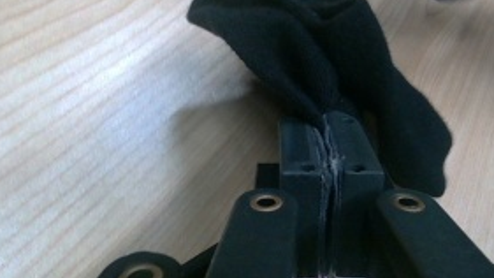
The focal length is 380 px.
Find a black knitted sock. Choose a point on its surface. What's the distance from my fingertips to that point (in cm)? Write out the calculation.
Where the fingertips would meet: at (312, 155), depth ≈ 11.4 cm
Black knitted sock: at (299, 27), depth ≈ 11.5 cm
Ahead = object depth − fingertip depth = 11.5 − 11.4 = 0.1 cm
Right of the fingertips ≈ -0.4 cm
Down from the fingertips ≈ -3.9 cm
Total distance = √(ahead² + right² + down²) = √(0.1² + (-0.4)² + (-3.9)²) = 3.9 cm
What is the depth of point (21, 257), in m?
0.103
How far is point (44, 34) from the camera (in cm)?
14.3
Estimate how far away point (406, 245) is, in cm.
6.2
